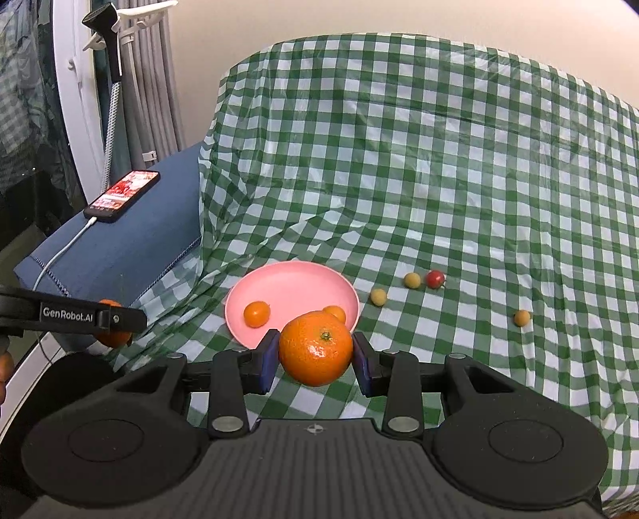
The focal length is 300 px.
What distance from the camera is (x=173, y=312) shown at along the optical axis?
0.42m

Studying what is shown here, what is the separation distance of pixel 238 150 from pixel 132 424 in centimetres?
69.2

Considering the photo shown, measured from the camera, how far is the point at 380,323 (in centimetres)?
43.2

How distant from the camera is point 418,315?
1.448 feet

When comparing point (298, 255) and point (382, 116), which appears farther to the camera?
point (382, 116)

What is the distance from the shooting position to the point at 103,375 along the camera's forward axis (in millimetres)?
312

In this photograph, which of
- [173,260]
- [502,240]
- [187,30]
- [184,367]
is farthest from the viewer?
[187,30]

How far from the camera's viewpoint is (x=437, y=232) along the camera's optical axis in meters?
0.59

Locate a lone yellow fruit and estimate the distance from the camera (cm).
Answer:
[521, 318], 40.0 cm

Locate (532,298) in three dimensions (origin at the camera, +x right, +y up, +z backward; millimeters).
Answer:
(400, -59, -447)

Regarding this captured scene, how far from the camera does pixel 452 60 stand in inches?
20.36

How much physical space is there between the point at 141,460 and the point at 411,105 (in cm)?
72.8

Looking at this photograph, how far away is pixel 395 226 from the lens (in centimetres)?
62.0

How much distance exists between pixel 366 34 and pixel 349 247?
0.54 meters

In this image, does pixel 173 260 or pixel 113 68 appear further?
pixel 113 68

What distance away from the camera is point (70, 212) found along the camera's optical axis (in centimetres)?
145.9

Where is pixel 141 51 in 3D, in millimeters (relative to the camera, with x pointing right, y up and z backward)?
(-589, 726, -675)

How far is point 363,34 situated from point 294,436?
2.627 feet
